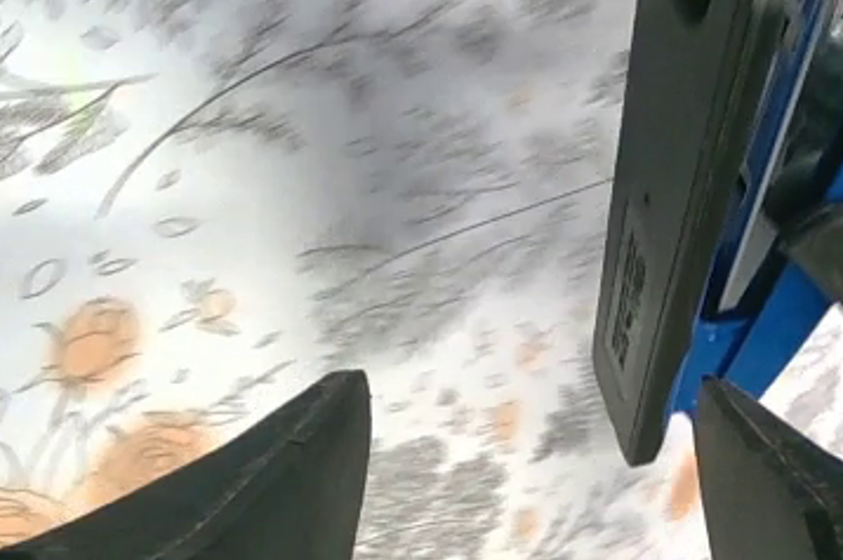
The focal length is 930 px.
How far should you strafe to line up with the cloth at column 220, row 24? Left: 6.9 cm.
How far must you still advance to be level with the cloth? Approximately 9.0 cm.
